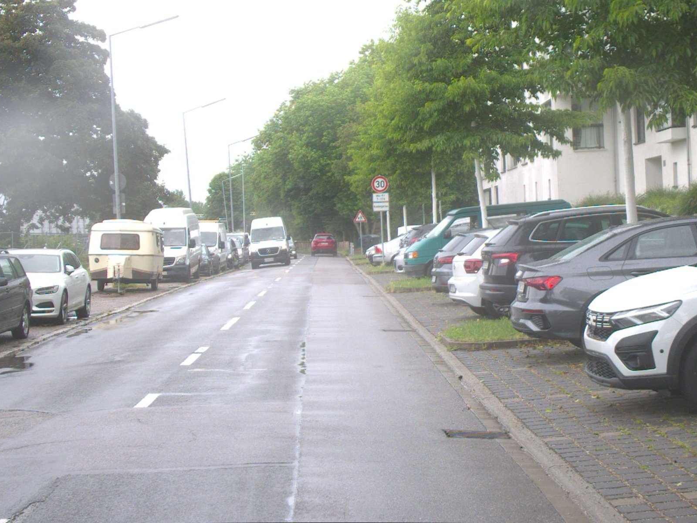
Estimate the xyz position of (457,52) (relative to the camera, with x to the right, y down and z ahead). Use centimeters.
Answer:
(264, -502, 3620)

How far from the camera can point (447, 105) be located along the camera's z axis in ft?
117

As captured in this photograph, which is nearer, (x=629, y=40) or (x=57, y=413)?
(x=57, y=413)

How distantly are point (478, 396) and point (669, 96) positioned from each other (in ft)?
15.2

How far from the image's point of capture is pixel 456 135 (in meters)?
38.2

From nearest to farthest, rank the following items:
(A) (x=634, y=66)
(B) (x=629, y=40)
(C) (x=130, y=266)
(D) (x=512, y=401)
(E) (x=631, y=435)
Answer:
(E) (x=631, y=435) → (D) (x=512, y=401) → (B) (x=629, y=40) → (A) (x=634, y=66) → (C) (x=130, y=266)

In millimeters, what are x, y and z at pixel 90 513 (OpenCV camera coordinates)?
(-1472, 1427, 8508)

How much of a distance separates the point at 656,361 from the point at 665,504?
106 inches

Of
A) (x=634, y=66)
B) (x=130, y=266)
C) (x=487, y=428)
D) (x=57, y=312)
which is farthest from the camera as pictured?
(x=130, y=266)

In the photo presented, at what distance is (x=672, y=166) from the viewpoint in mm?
56177

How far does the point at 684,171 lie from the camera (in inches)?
2054

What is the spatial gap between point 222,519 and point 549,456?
3.23 metres

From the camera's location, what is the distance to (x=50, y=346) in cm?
2455

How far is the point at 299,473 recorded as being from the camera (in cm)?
964

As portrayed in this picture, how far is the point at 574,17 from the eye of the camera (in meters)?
17.9

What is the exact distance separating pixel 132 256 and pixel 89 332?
1635 centimetres

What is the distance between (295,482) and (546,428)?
324cm

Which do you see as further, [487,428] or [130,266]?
[130,266]

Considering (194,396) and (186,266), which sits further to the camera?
(186,266)

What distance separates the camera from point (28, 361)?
875 inches

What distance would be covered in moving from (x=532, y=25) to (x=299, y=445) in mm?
9739

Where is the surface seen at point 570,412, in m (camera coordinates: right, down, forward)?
(1.89, 1.28, 12.76)

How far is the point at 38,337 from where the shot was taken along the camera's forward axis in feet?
81.9
